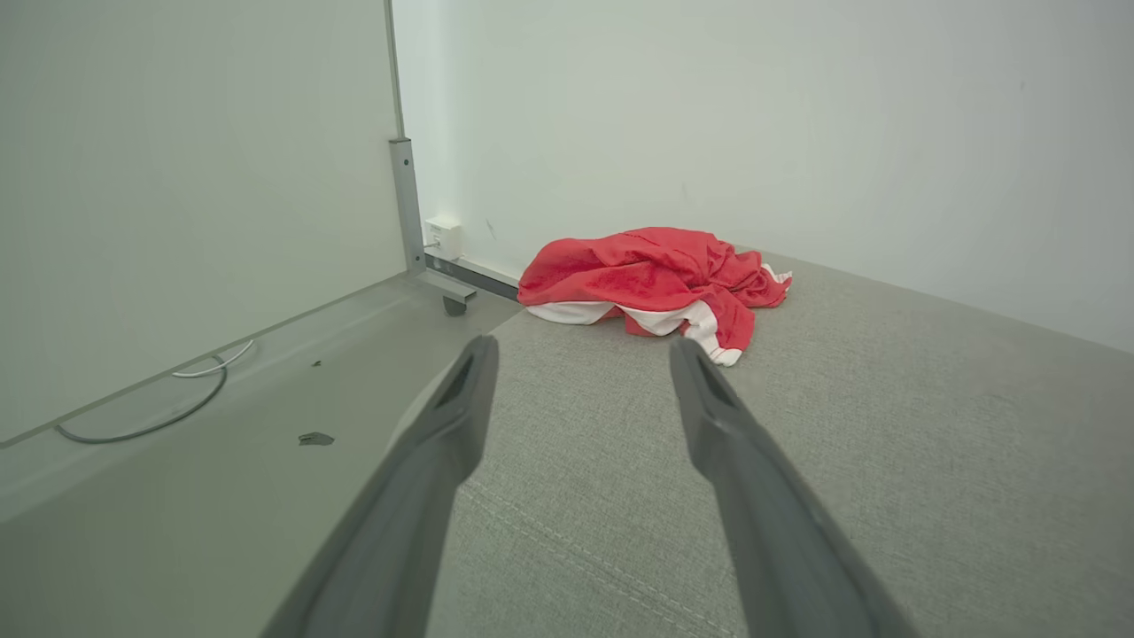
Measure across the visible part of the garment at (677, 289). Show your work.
Real size: about 20.1 cm
Opposite edges: (538, 253), (754, 309)
Size in pixels = sqrt((754 - 538)^2 + (309 - 253)^2) = 223 px
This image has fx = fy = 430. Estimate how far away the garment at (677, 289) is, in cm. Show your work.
Distance from the camera = focal length * real size / size in pixels = 430 * 20.1 / 223 = 38.8 cm
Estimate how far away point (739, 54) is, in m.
0.637
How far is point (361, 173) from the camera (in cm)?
82.9
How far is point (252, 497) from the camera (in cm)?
59.4
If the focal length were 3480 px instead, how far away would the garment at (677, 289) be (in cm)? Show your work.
Distance from the camera = focal length * real size / size in pixels = 3480 * 20.1 / 223 = 313.7 cm
